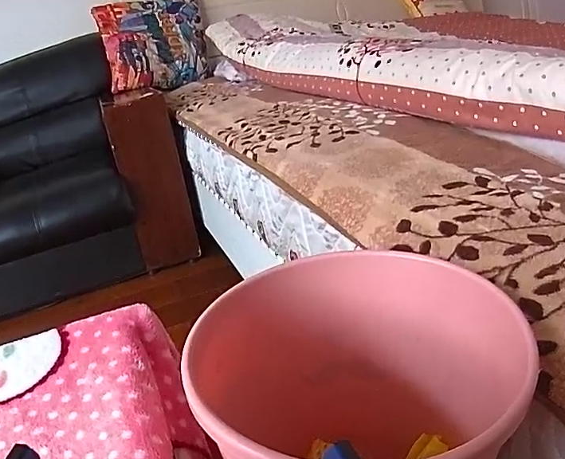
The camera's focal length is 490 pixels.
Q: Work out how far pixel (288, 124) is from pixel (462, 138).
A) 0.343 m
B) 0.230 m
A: A
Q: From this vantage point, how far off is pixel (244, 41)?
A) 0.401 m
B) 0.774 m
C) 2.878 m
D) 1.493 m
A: D
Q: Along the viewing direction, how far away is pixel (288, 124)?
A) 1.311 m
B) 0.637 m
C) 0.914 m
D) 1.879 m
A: C
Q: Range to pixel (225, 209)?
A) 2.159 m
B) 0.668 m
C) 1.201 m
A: C
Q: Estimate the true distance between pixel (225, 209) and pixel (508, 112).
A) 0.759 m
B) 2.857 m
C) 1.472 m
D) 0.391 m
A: A
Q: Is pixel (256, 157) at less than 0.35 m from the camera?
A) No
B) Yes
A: A
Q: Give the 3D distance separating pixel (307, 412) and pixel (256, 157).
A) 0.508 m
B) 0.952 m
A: A
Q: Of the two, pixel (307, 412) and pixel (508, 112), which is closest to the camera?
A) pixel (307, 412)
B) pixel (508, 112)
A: A
